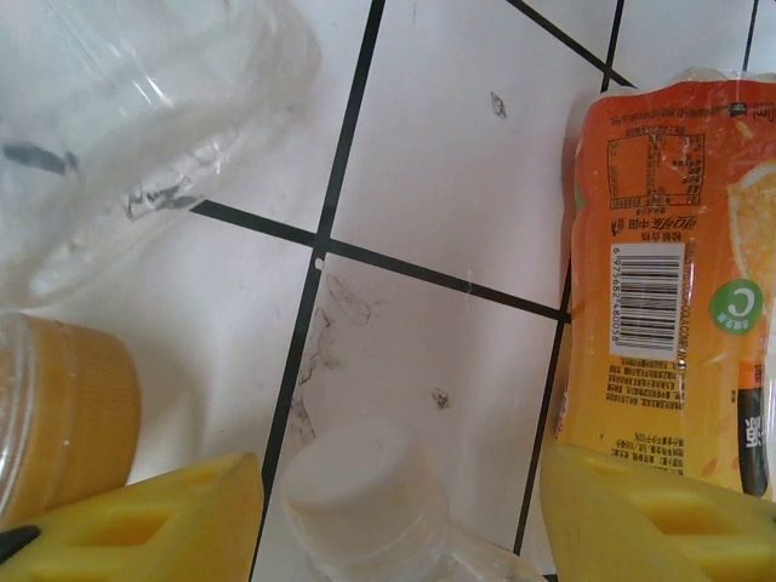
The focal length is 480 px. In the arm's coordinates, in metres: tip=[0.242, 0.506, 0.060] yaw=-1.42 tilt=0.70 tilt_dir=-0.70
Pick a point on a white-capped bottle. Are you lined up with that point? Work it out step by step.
White-capped bottle: at (364, 497)
Going straight down, the gripper lands at: (309, 420)
Gap right in the image ~ 0.013 m
Gap up in the image ~ -0.022 m
Image right, in the arm's axes = (cos(yaw), sin(yaw)) = (cos(-1.42), sin(-1.42)) = (0.150, -0.989)
Image up, in the arm's axes = (-sin(yaw), cos(yaw)) = (0.989, 0.150)
Move = gap right * image right + gap up * image up = 0.013 * (0.150, -0.989) + (-0.022) * (0.989, 0.150) = (-0.020, -0.016) m
Target = tip + move = (0.242, 0.506) + (-0.020, -0.016) = (0.222, 0.490) m
Distance to move = sqrt((-0.020)**2 + (-0.016)**2) = 0.026 m
Lined up (within 0.02 m)? 0.026 >= 0.02, so no
